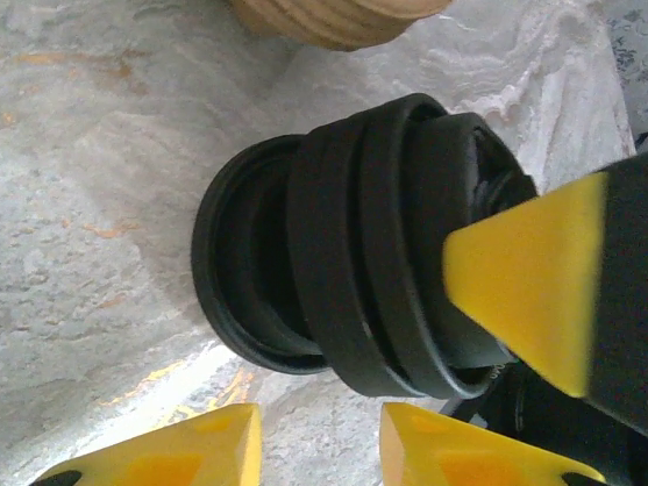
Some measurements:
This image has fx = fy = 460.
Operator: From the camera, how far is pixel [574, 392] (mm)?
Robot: Approximately 71 mm.
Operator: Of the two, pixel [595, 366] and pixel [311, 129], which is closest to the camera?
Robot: Pixel [595, 366] is nearer the lens.
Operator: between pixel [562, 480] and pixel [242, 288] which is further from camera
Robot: Pixel [242, 288] is deeper.
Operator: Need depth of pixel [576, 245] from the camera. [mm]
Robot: That's 71 mm.
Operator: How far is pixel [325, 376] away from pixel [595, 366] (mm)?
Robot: Straight line: 125 mm.
